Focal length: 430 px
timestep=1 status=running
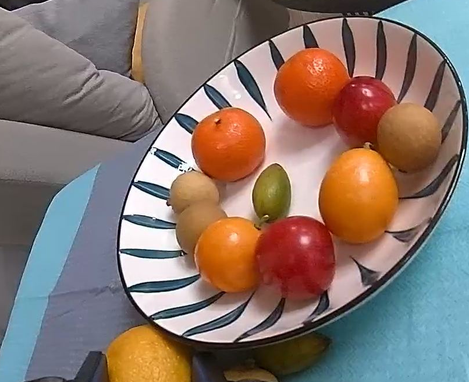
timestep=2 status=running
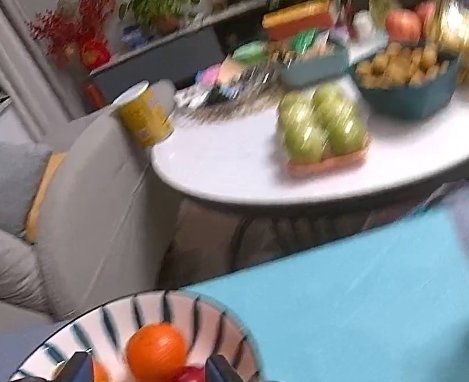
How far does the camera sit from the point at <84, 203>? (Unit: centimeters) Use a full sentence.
The z-distance from the camera to the point at <84, 203> is 72.7cm.
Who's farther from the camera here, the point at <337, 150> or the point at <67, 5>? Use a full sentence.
Seen from the camera, of the point at <337, 150> and the point at <67, 5> the further one is the point at <67, 5>.
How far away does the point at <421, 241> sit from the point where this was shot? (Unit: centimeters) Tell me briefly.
The scene depth at the point at <421, 241> is 28.5cm.
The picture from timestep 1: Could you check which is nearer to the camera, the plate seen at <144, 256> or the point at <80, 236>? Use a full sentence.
The plate seen at <144, 256> and the point at <80, 236> differ in depth, and the closer of them is the plate seen at <144, 256>.
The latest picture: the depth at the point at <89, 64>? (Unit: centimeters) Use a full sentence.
The camera sees the point at <89, 64> at a depth of 221.5cm.
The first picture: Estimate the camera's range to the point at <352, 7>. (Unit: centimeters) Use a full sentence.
The camera's distance to the point at <352, 7> comes out to 54.1cm.
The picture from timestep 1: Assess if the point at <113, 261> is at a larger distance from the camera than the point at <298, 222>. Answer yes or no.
Yes
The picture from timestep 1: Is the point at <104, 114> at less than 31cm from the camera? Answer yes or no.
No
